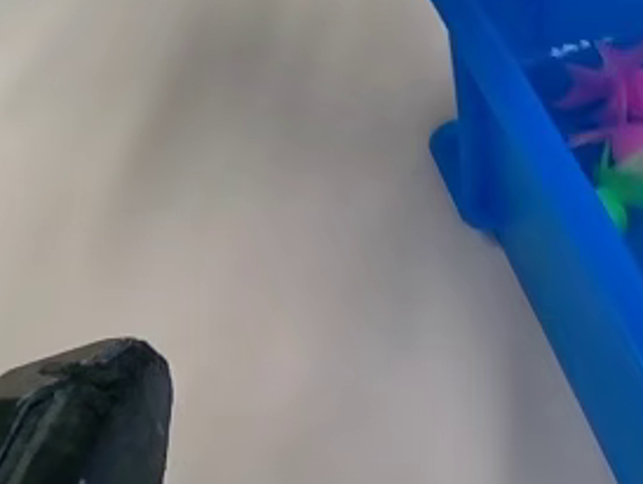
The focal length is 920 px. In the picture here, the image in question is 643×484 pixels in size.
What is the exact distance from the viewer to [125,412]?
8.1cm

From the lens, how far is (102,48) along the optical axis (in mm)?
352

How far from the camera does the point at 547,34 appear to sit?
0.262m

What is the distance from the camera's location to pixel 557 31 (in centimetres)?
26.2

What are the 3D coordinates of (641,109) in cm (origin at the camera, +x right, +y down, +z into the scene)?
(9.1, -3.7, 25.9)

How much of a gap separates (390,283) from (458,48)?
77mm

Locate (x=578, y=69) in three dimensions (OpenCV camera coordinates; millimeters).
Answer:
(75, -50, 268)

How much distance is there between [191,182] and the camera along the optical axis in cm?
30.2

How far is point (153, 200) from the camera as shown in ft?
0.982

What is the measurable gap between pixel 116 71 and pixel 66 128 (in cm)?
2.9

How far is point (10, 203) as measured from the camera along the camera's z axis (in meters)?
0.312

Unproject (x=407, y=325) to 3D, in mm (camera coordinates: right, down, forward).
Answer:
(24, 23, 254)

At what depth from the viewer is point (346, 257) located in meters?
0.272

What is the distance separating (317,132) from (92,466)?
241mm

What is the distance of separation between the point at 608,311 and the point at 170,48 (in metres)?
0.224

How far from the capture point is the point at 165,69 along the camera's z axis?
0.338 m

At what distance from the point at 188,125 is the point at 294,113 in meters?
0.036

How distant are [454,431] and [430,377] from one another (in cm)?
1.7
